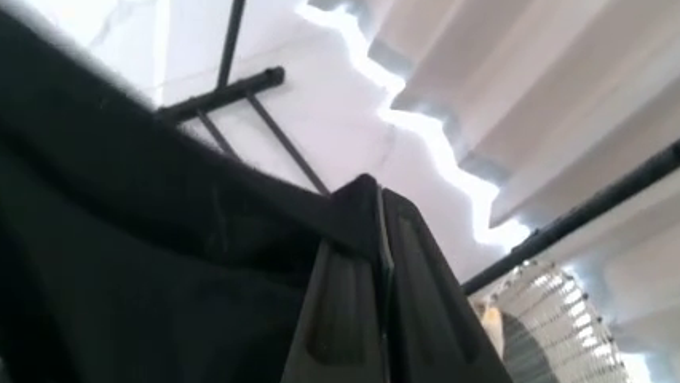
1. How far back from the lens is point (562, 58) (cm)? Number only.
111.5
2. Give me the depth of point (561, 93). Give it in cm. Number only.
116.9
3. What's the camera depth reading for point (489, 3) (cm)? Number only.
119.9
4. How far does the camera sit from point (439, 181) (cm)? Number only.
141.5
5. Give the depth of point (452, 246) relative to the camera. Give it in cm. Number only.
132.2
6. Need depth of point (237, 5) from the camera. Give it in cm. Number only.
105.1
